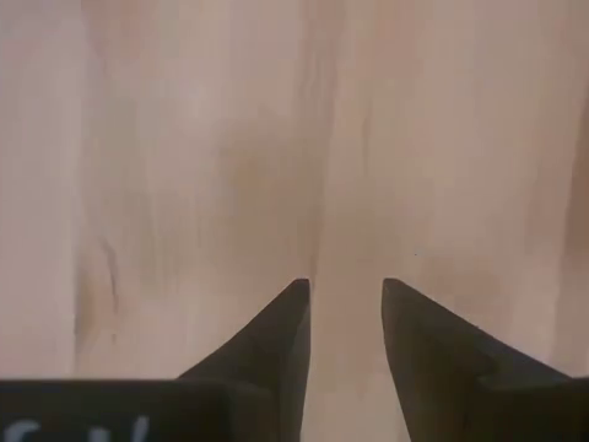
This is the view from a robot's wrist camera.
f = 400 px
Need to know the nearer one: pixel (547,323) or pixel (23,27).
pixel (23,27)
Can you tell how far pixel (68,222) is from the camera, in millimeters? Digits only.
151
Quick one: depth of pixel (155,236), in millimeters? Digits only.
155
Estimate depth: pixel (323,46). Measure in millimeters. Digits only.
152
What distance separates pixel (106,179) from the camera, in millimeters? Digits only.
150
